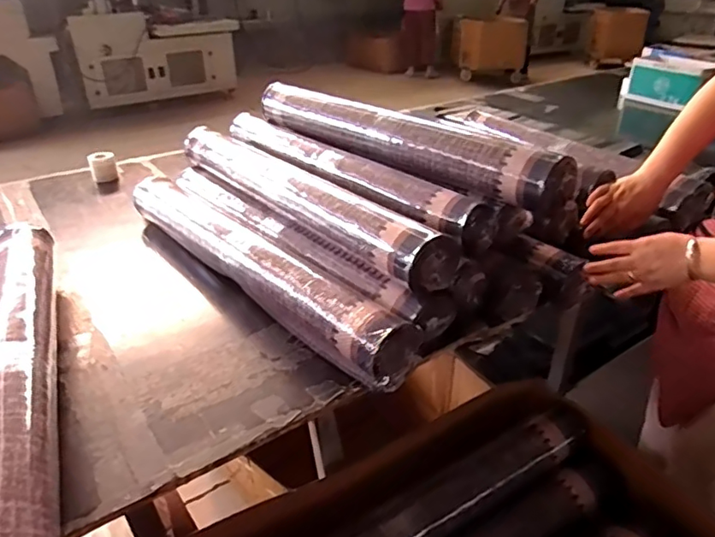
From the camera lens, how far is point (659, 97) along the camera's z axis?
2111 mm

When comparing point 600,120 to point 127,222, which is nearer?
point 127,222

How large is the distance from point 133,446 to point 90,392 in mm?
146

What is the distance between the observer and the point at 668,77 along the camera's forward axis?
2.095 metres

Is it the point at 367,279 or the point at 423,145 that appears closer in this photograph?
the point at 367,279

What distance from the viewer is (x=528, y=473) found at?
905mm

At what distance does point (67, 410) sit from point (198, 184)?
2.038 feet

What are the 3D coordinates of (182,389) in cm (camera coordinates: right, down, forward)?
(-25.2, 17.4, 78.6)

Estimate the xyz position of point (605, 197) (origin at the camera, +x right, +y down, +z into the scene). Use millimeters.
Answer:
(463, -131, 1016)

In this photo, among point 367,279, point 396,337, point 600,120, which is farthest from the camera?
point 600,120

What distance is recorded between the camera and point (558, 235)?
999 mm

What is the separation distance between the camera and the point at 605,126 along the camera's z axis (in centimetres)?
225.0

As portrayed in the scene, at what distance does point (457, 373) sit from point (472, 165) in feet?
2.265

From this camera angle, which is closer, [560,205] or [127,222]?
[560,205]

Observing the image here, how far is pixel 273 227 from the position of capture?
3.429 ft

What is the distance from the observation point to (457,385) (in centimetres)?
144.0

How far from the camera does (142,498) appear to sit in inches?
24.80

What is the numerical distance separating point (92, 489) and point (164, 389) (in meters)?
0.174

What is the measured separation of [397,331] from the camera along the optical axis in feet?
2.369

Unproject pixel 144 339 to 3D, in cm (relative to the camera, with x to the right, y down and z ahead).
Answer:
(-36.9, 12.3, 94.4)

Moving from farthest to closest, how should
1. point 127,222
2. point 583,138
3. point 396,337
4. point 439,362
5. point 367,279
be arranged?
point 583,138 → point 439,362 → point 127,222 → point 367,279 → point 396,337

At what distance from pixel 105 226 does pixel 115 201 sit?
0.526 feet

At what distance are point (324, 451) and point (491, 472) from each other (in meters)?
0.274
